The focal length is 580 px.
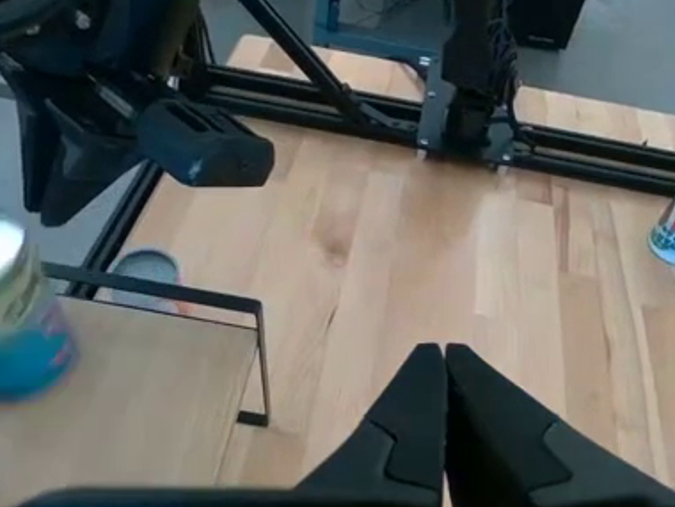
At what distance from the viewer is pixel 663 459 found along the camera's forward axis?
1.641ft

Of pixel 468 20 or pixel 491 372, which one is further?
pixel 468 20

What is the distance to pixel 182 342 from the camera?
38.7 cm

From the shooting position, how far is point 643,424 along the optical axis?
0.52 meters

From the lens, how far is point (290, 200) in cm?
68.4

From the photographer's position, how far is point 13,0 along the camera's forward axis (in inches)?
7.76

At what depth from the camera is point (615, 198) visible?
0.72 m

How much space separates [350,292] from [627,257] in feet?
1.11

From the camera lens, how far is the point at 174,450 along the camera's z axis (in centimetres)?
34.2

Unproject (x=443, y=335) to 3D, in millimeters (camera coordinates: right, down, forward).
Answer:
(109, 83, 576)

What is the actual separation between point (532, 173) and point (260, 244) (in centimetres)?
36.9

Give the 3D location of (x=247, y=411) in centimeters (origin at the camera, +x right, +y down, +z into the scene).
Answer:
(-7.8, 14.0, 50.9)

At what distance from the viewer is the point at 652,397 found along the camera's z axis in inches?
21.28

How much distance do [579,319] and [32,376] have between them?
50.6cm

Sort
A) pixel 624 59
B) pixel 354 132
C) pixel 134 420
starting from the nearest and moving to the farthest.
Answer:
pixel 134 420, pixel 354 132, pixel 624 59

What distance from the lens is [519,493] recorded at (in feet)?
0.19

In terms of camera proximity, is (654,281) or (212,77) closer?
(654,281)

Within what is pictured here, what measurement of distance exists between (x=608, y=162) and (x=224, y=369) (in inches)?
23.98

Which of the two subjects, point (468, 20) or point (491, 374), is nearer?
point (491, 374)

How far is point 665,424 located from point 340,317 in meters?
0.33

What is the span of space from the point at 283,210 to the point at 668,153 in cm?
53.0

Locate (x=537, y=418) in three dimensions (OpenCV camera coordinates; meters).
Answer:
(0.026, 0.022, 0.073)

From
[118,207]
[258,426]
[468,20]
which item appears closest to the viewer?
[258,426]
